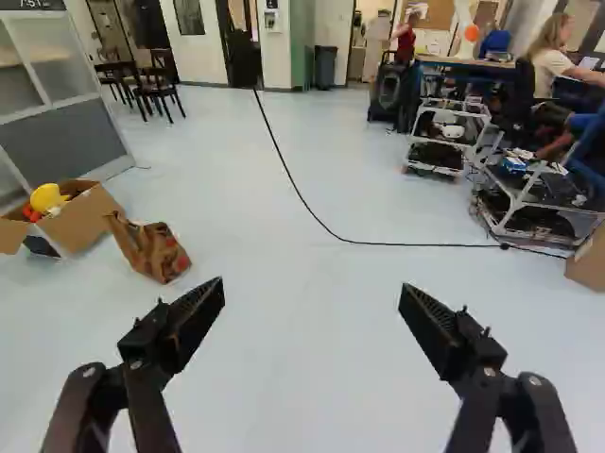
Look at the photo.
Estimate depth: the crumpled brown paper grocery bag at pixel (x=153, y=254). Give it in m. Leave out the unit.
1.11
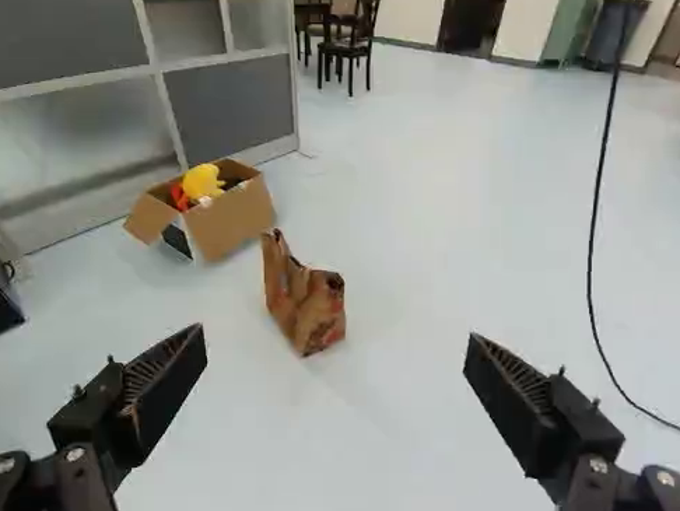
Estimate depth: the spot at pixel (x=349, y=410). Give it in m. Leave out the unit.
1.00
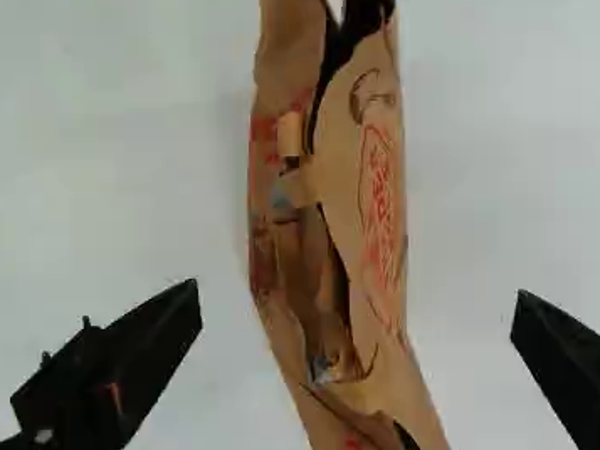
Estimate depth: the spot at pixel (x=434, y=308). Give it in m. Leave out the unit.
0.55
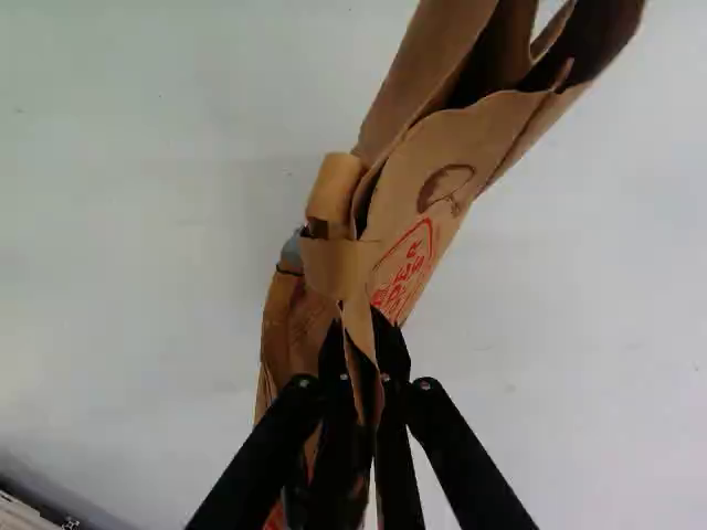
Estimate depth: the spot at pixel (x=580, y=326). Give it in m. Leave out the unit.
0.55
